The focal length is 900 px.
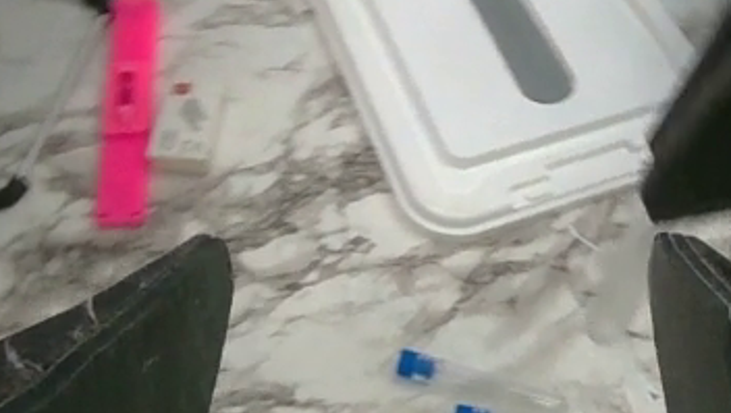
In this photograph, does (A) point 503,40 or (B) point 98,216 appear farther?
(A) point 503,40

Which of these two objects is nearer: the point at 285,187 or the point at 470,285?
the point at 470,285

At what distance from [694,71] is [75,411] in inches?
6.49

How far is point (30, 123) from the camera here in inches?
20.72

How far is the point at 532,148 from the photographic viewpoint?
0.502m

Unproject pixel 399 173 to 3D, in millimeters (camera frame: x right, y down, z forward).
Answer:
(20, -19, 494)

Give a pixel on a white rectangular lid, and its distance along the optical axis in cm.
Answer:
(378, 48), 54.2 cm

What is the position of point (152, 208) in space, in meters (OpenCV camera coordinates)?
(-0.111, 0.000, 0.497)

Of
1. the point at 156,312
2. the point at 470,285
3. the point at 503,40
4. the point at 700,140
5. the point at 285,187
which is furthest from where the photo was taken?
the point at 503,40

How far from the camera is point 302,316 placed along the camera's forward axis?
46.3 centimetres

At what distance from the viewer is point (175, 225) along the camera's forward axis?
491 millimetres

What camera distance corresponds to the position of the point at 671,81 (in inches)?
20.68

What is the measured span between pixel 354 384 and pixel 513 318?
8.7cm

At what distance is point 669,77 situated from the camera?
0.526 m

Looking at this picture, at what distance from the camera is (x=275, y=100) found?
535 millimetres

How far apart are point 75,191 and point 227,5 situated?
155 mm

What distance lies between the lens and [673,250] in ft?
0.434

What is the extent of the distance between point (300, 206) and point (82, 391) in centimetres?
40.1
